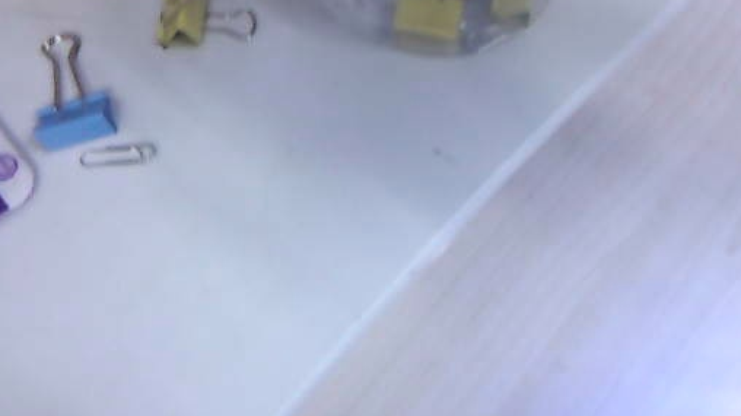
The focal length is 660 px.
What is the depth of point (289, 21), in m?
0.269
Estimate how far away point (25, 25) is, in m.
0.265
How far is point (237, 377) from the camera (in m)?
0.227
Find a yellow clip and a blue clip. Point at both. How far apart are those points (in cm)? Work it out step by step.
Yellow clip: at (426, 13), depth ≈ 26.8 cm
Blue clip: at (79, 120), depth ≈ 24.5 cm
Gap in the image plane ≈ 13.6 cm
Depth gap = 26.8 − 24.5 = 2.3 cm
Straight-line distance = √(gap in the image plane² + depth gap²) = √(13.6² + 2.3²) = 13.8 cm
